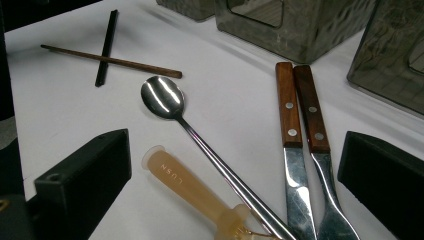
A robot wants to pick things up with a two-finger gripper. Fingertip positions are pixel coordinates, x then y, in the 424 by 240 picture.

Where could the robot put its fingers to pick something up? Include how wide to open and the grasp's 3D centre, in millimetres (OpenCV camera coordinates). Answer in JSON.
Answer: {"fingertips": [[140, 114], [179, 84]], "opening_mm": 50, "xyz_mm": [-49, -21, 211]}

